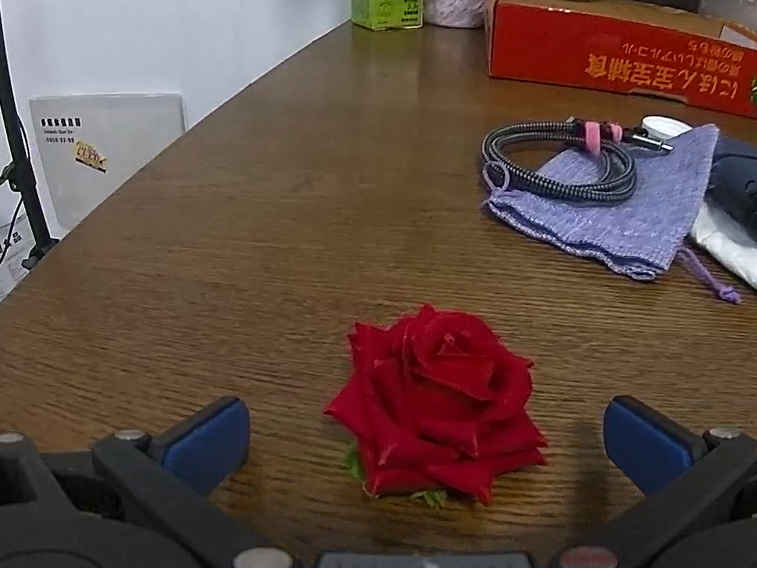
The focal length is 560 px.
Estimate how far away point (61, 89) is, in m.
0.934
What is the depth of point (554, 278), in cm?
22.9
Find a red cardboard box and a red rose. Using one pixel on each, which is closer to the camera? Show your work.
Red cardboard box: at (543, 38), depth ≈ 44.9 cm
Red rose: at (432, 404), depth ≈ 13.4 cm
Comparison: 13.4 < 44.9
Answer: red rose
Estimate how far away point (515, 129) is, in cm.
32.4
